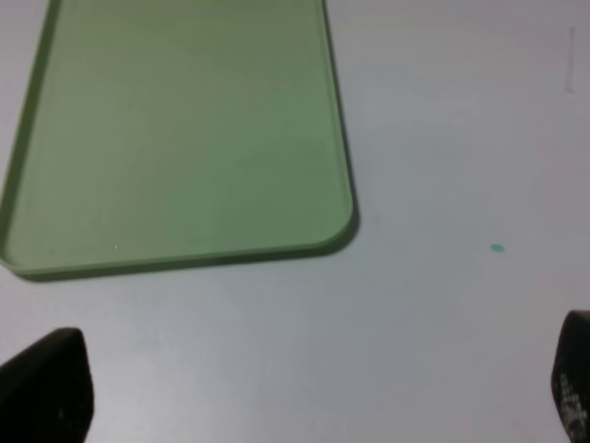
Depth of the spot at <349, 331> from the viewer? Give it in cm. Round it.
About 37 centimeters

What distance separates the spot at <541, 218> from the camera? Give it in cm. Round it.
About 41 centimeters

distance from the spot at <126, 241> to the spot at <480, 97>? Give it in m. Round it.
About 0.31 meters

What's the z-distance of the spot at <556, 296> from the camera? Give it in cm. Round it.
About 37 centimeters

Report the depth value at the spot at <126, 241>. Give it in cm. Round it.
About 41 centimeters

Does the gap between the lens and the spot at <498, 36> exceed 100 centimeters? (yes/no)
No

